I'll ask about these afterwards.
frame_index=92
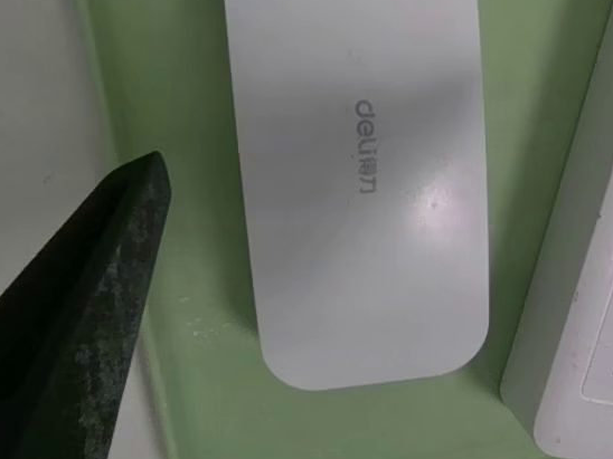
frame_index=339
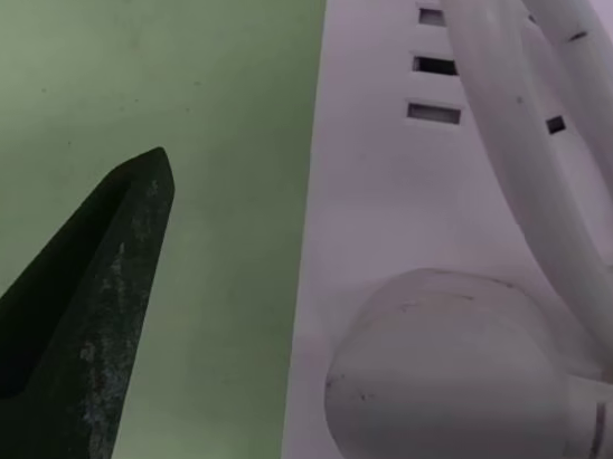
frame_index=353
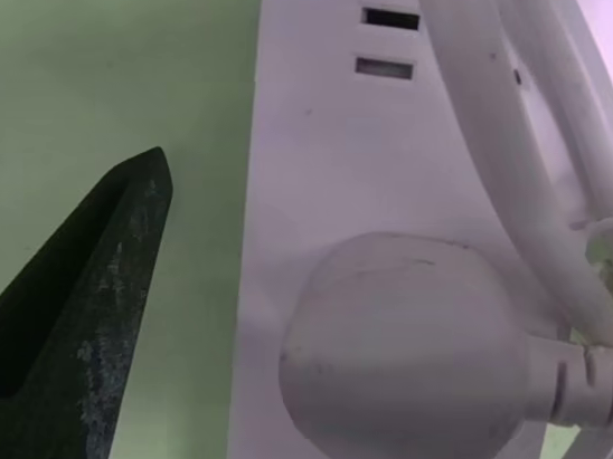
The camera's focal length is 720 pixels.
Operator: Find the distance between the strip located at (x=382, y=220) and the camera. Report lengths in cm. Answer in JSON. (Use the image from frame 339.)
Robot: {"answer_cm": 10.5}
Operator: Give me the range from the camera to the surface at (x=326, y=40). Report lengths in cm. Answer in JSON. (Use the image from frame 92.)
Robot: {"answer_cm": 17.0}
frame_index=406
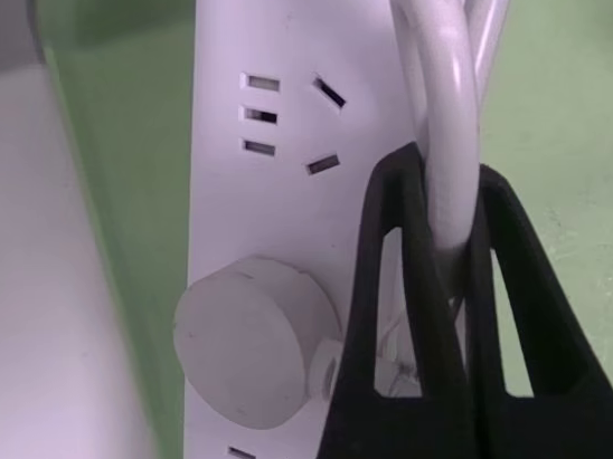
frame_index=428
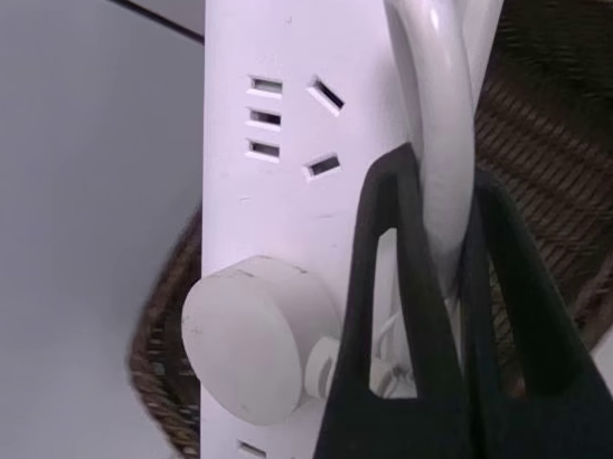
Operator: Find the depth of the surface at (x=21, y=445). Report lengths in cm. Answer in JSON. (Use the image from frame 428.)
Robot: {"answer_cm": 42.4}
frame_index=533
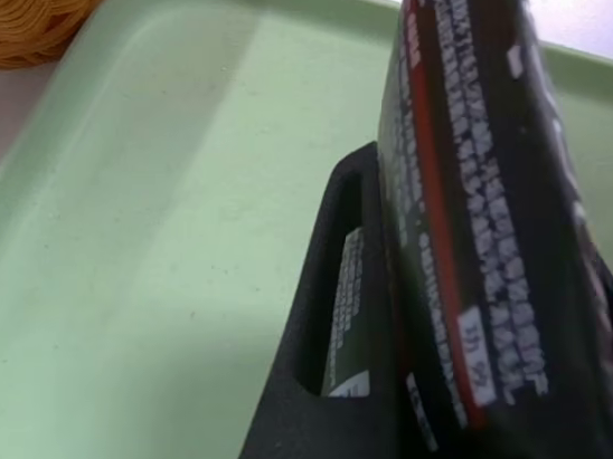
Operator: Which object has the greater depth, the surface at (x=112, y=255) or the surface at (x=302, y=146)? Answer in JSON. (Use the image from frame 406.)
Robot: {"answer": "surface at (x=112, y=255)"}
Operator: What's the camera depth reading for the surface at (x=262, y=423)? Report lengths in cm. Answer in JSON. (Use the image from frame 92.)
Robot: {"answer_cm": 22.0}
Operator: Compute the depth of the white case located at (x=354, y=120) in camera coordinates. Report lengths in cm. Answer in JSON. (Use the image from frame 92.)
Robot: {"answer_cm": 17.3}
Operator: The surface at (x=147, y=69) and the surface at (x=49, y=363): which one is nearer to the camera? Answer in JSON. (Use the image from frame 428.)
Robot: {"answer": "surface at (x=147, y=69)"}
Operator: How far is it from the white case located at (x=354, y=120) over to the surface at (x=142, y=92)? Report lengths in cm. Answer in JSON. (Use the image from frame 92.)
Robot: {"answer_cm": 6.2}
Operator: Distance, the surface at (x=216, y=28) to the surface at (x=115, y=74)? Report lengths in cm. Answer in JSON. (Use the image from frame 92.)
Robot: {"answer_cm": 2.9}
